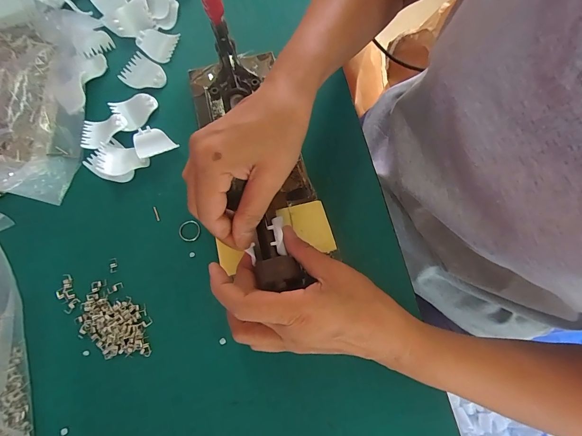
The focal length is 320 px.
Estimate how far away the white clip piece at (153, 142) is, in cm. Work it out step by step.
Edge pixels: (139, 157), (178, 144)
True size ≈ 4.3 cm
Size in the image = √((178 − 139)² + (157 − 144)²) = 41 px
Depth = focal length × true size / size in the image = 320 × 4.3 / 41 = 33.6 cm
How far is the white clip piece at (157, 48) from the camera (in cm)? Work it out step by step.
Edge pixels: (135, 41), (174, 49)
True size ≈ 4.7 cm
Size in the image = √((174 − 135)² + (49 − 41)²) = 40 px
Depth = focal length × true size / size in the image = 320 × 4.7 / 40 = 37.6 cm
